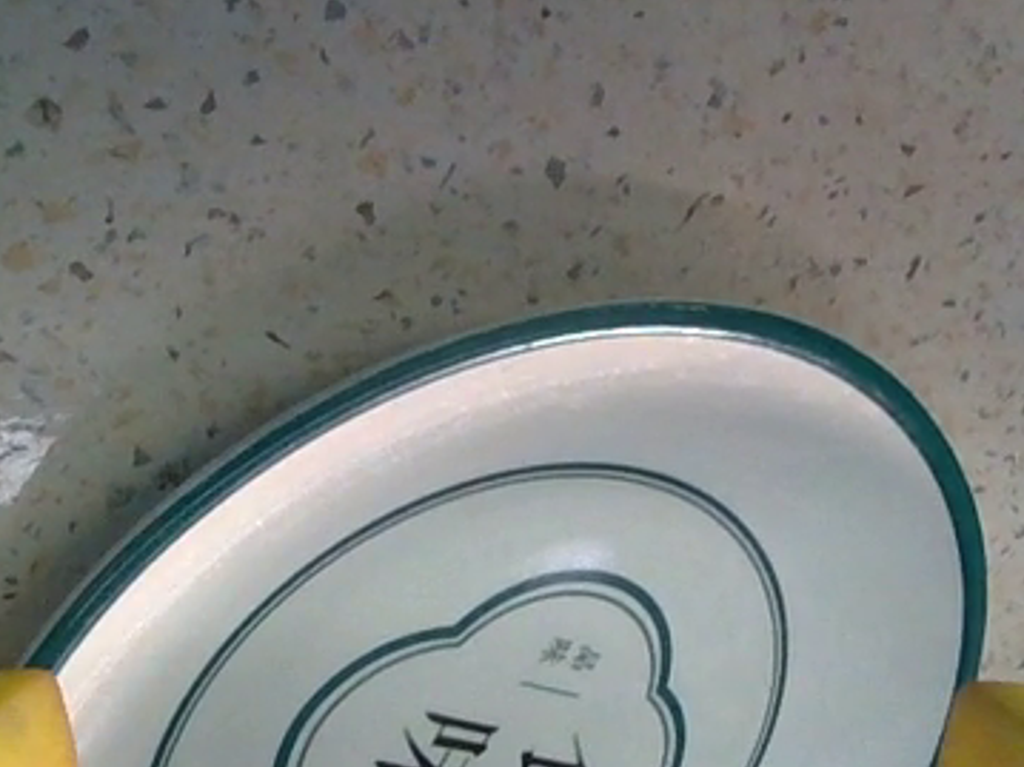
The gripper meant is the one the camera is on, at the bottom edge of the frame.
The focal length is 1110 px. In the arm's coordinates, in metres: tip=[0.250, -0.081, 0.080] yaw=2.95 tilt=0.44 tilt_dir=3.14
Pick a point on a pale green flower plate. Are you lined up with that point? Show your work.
Pale green flower plate: at (517, 708)
Spot straight below the gripper: (321, 456)
Error right in the picture: about 0.032 m
Error up in the picture: about -0.060 m
Picture right, in the arm's axes = (cos(yaw), sin(yaw)) = (cos(2.95), sin(2.95)) = (-0.982, 0.190)
Picture up, in the arm's axes = (-sin(yaw), cos(yaw)) = (-0.190, -0.982)
Move = error right * picture right + error up * picture up = 0.032 * (-0.982, 0.190) + (-0.060) * (-0.190, -0.982) = (-0.020, 0.065) m
Target = tip + move = (0.250, -0.081) + (-0.020, 0.065) = (0.230, -0.016) m
Length of the move = sqrt((-0.020)^2 + 0.065^2) = 0.068 m
Lined up (within 0.02 m)? 0.068 >= 0.02, so no
